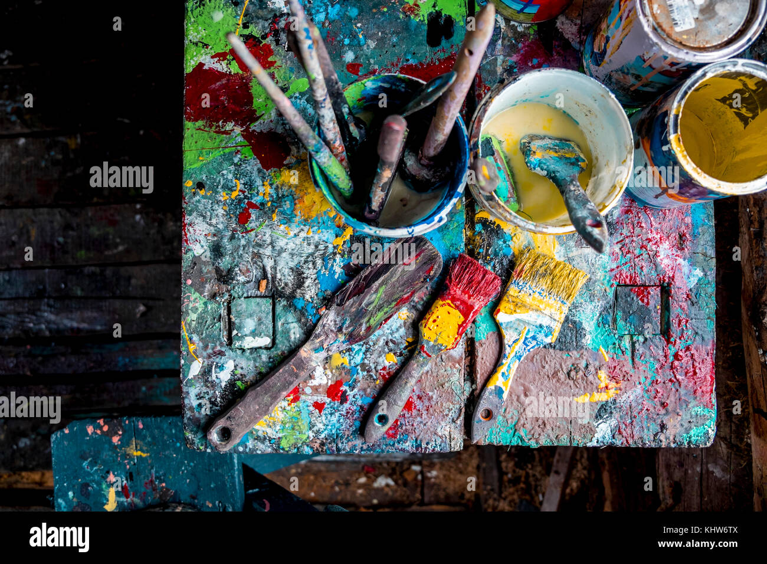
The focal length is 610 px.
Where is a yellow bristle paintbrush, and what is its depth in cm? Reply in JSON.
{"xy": [525, 324], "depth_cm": 63.1}
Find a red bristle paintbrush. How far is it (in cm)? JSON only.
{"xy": [436, 335], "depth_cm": 61.8}
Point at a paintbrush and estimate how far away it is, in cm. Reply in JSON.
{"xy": [334, 331], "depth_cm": 62.3}
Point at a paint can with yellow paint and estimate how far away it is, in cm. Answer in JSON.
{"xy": [542, 117], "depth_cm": 61.9}
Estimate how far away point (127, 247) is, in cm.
89.2
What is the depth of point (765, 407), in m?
0.754
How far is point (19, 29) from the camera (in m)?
0.885
